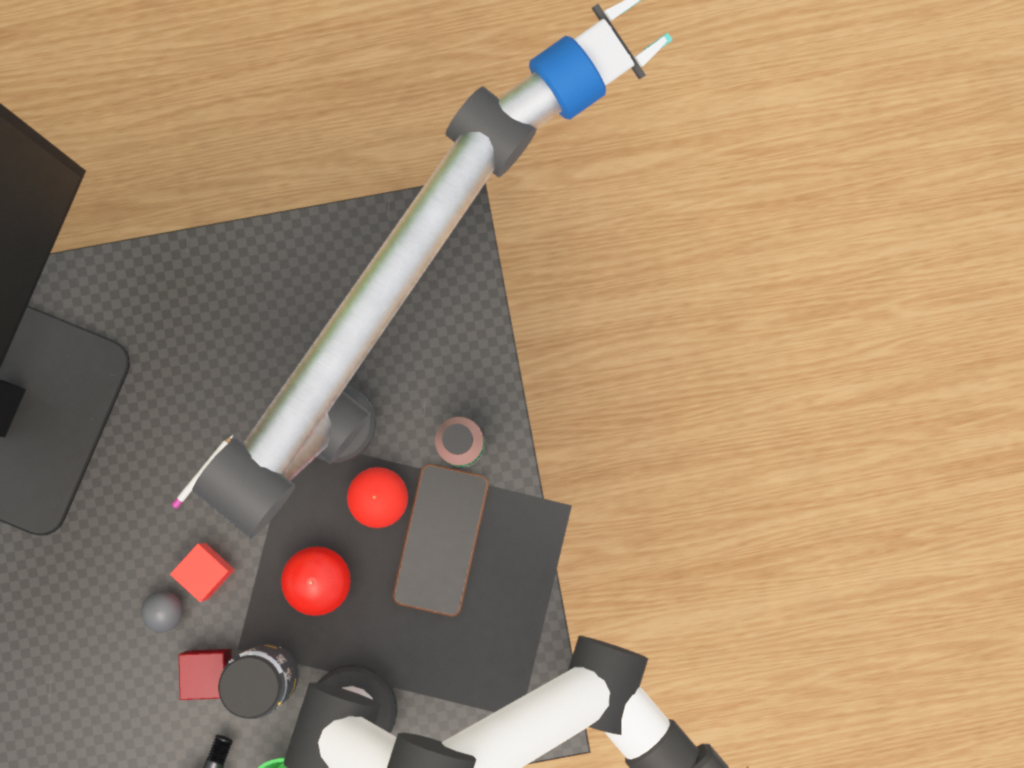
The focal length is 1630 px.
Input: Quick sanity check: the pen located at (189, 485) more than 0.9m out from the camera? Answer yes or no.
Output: Yes
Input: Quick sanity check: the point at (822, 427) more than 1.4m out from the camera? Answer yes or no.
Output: Yes
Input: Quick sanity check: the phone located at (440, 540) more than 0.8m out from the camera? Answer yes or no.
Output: Yes
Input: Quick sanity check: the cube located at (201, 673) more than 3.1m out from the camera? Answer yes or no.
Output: No
